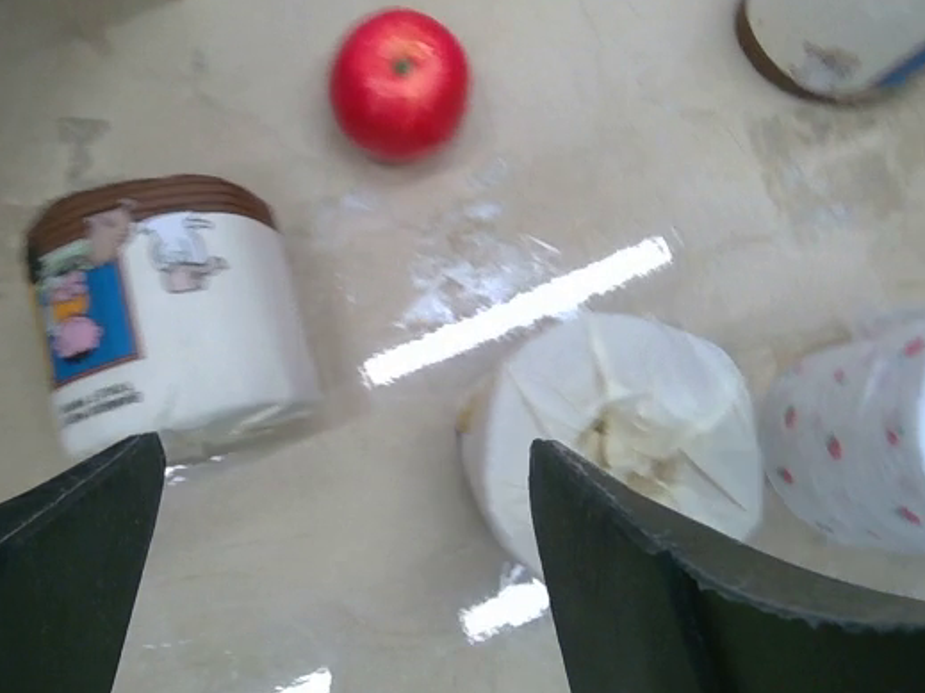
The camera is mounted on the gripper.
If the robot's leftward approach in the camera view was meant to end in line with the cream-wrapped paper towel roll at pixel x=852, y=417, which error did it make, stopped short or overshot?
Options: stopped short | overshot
overshot

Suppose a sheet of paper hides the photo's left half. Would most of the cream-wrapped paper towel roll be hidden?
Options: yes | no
no

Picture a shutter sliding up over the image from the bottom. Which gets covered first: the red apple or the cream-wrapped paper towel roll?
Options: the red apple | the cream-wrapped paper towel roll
the cream-wrapped paper towel roll

